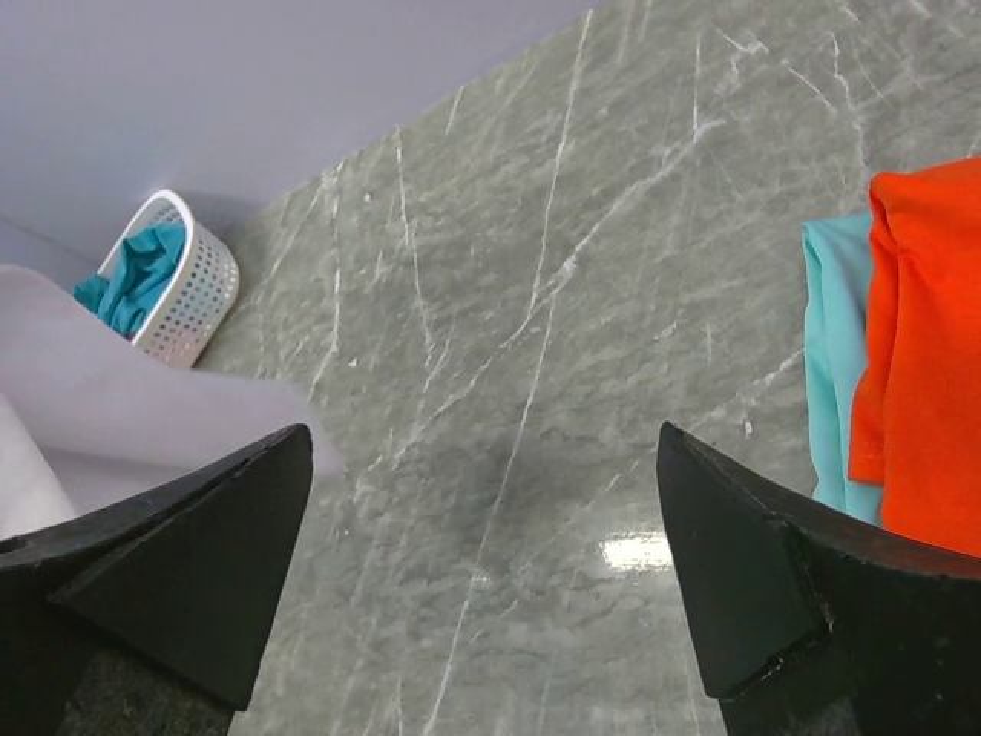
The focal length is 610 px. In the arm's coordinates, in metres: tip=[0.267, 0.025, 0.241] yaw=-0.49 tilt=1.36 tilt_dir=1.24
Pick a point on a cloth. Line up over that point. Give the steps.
Cloth: at (917, 394)
Going straight down, the gripper lands at: (749, 550)
Error right in the image ≈ 0.094 m
Error up in the image ≈ 0.053 m
Image right, in the arm's axes = (cos(yaw), sin(yaw)) = (cos(-0.49), sin(-0.49)) = (0.882, -0.471)
Image up, in the arm's axes = (-sin(yaw), cos(yaw)) = (0.471, 0.882)
Move = error right × image right + error up × image up = 0.094 × (0.882, -0.471) + 0.053 × (0.471, 0.882) = (0.108, 0.002) m
Goal = tip + move = (0.267, 0.025) + (0.108, 0.002) = (0.375, 0.027) m
Distance to move = √(0.108² + 0.002²) = 0.108 m
Lined up before the move (within 0.02 m)? 0.108 ≥ 0.02, so no
